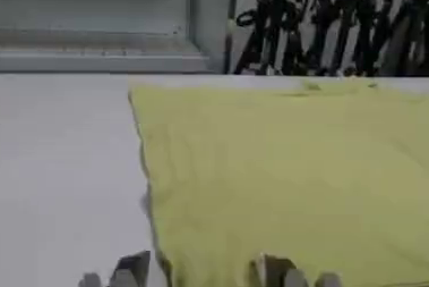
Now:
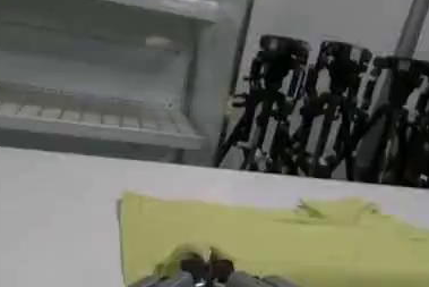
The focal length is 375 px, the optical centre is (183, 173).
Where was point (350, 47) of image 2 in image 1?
out of view
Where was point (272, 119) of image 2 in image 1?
[282, 31]
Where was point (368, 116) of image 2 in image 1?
[390, 20]
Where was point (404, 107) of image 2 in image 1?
out of view
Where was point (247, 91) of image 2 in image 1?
[253, 6]
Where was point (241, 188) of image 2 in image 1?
[244, 89]
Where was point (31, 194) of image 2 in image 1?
[25, 107]
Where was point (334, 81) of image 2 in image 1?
out of view
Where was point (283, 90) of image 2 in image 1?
out of view
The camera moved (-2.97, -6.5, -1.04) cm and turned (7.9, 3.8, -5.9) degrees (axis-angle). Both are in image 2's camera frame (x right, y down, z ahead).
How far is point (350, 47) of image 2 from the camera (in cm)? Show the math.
In image 1: out of view, so can't triangulate
Depth by eye ≈ 128.5 cm
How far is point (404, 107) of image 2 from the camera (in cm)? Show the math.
In image 1: out of view, so can't triangulate
Depth by eye ≈ 144.9 cm
